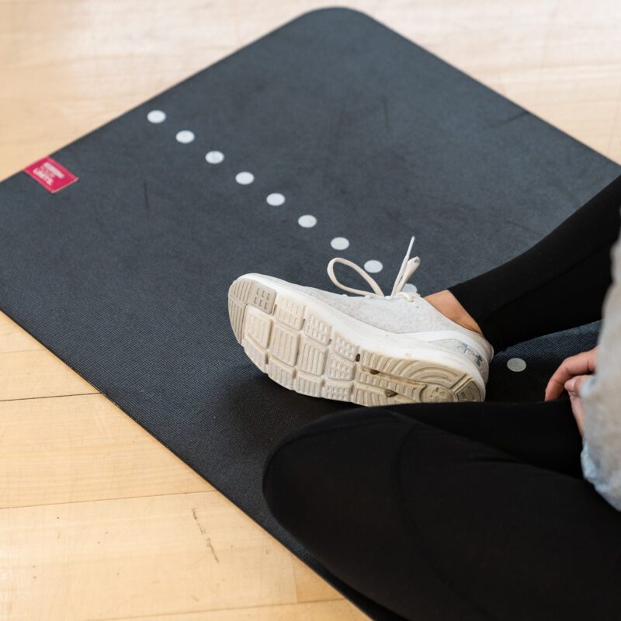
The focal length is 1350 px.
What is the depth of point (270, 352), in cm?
130.8
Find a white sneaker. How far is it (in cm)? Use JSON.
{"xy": [359, 340], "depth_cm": 126.6}
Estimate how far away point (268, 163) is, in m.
1.60
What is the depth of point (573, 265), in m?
1.25
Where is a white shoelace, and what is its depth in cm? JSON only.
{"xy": [371, 281], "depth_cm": 135.7}
